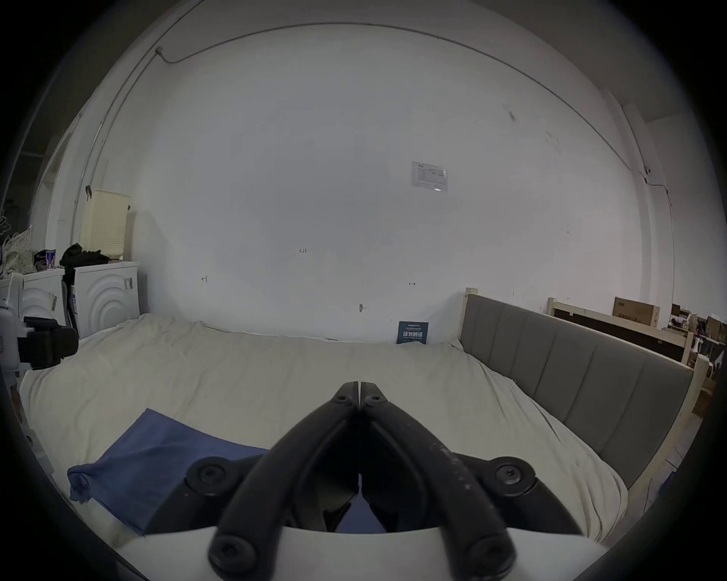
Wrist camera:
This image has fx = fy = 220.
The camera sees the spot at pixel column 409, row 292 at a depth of 1.192 m.
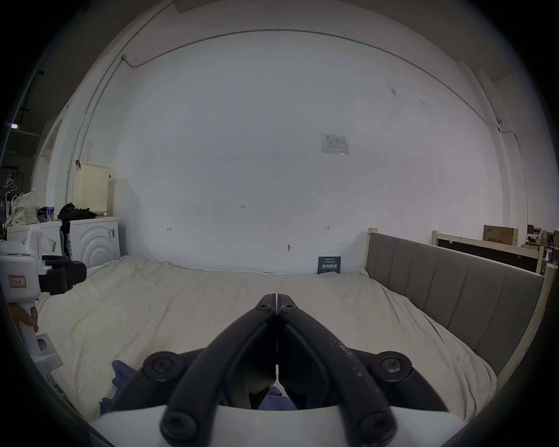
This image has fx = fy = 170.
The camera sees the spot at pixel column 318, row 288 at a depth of 0.867 m.
